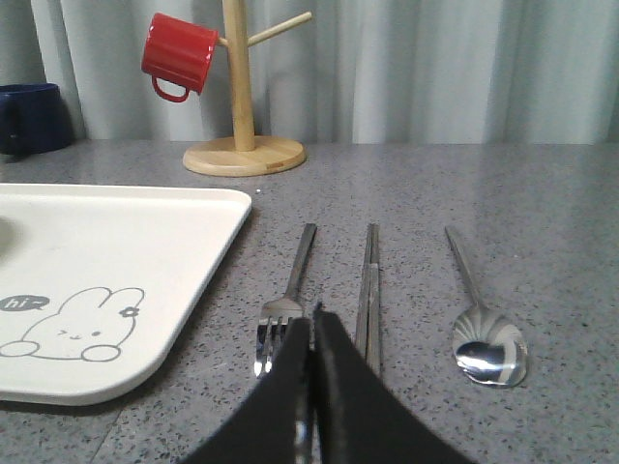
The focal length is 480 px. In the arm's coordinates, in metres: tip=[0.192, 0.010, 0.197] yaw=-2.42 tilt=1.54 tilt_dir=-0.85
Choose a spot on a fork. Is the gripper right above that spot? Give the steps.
Fork: at (285, 304)
Going straight down, the gripper lands: below the image
Error right in the image: about -0.016 m
Error up in the image: about 0.136 m
Image right, in the arm's axes = (cos(yaw), sin(yaw)) = (cos(-2.42), sin(-2.42)) = (-0.751, -0.661)
Image up, in the arm's axes = (-sin(yaw), cos(yaw)) = (0.661, -0.751)
Move = error right * image right + error up * image up = -0.016 * (-0.751, -0.661) + 0.136 * (0.661, -0.751) = (0.102, -0.092) m
Goal = tip + move = (0.192, 0.010) + (0.102, -0.092) = (0.294, -0.082) m
Distance to move = sqrt(0.102^2 + (-0.092)^2) = 0.137 m
Lined up (within 0.02 m)? 0.137 >= 0.02, so no
